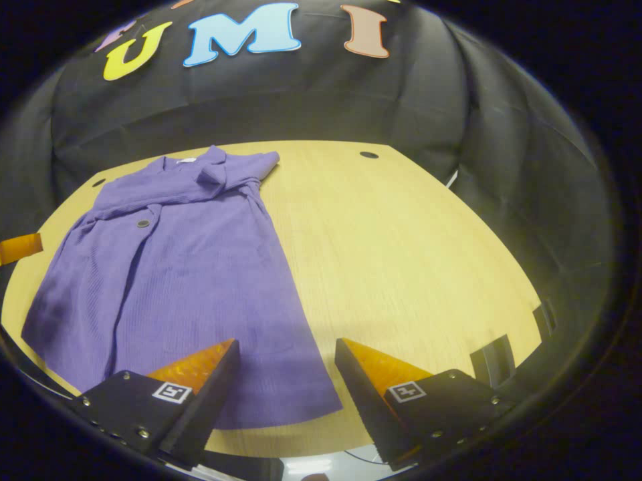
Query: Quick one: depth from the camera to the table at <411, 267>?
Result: 0.258m.
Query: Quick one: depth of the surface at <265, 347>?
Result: 0.159m.
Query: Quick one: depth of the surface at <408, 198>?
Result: 0.393m.
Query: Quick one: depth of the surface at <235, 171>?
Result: 0.374m.
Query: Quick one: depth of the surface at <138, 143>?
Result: 0.467m.
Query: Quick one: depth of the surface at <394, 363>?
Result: 0.104m.
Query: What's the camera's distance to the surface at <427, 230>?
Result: 0.321m.
